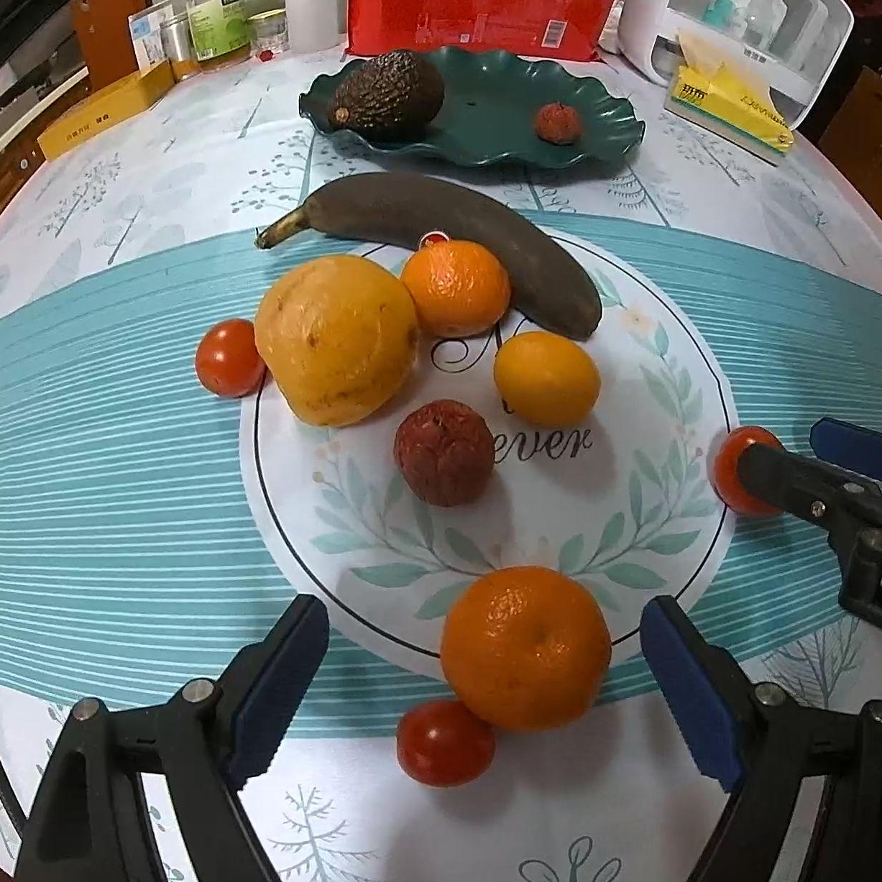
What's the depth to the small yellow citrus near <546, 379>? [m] Approximately 0.137m.
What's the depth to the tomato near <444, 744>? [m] Approximately 0.100m.
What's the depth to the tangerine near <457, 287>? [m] Approximately 0.138m.
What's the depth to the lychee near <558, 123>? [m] Approximately 0.209m.
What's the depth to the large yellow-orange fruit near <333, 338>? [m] Approximately 0.113m.
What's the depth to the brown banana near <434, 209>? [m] Approximately 0.156m.
